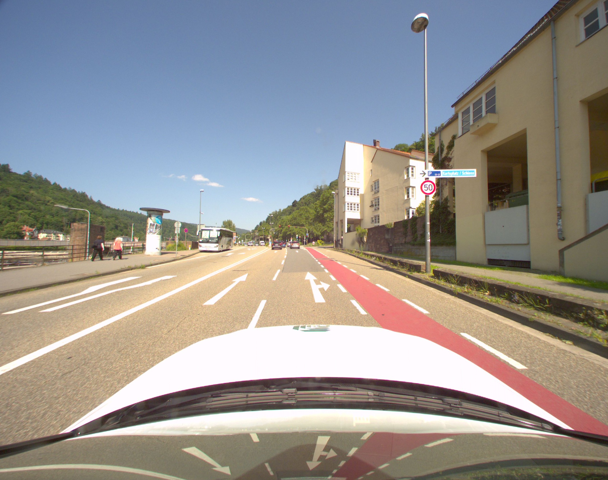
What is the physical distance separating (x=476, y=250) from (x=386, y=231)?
38.8 ft

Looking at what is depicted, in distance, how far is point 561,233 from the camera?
319 inches

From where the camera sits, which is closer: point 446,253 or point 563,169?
point 563,169

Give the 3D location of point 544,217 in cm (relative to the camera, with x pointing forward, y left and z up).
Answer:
(867, -899, 79)

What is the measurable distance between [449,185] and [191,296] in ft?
54.0

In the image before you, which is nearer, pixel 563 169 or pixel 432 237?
pixel 563 169

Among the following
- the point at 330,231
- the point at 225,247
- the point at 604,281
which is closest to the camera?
the point at 604,281

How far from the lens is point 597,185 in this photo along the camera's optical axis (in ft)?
25.4

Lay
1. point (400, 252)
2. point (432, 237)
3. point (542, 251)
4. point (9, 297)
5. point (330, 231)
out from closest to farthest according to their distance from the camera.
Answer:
1. point (9, 297)
2. point (542, 251)
3. point (432, 237)
4. point (400, 252)
5. point (330, 231)

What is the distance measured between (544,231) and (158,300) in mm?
13290

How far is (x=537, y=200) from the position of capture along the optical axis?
892 centimetres

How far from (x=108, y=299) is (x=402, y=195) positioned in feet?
101

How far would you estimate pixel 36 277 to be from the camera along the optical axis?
29.8 ft

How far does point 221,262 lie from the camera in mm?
16790

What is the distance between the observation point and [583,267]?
6.80 meters

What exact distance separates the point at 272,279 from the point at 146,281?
202 inches

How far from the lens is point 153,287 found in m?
7.62

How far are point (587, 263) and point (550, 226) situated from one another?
2234mm

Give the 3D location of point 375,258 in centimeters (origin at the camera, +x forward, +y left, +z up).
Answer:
(1560, -460, -131)

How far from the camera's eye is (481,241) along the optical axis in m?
11.5

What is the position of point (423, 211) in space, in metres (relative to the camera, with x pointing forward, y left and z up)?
(29.09, -14.79, 3.46)

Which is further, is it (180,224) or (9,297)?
(180,224)

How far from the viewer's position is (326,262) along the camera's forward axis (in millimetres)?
15698
